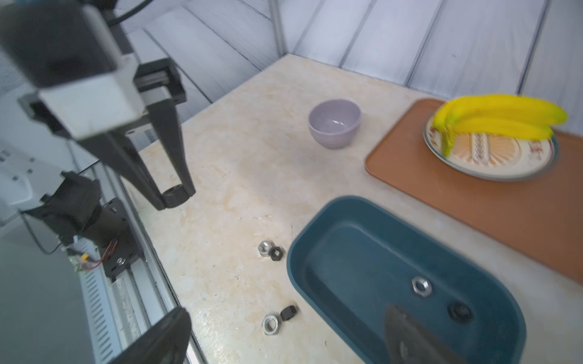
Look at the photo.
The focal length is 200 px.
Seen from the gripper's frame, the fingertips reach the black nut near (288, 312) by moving 0.000 m to the left, 0.184 m down and 0.128 m forward.
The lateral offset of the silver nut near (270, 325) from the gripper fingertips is 0.027 m to the left.
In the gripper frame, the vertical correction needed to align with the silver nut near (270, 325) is 0.207 m down.
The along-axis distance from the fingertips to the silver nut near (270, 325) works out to 0.126 m.
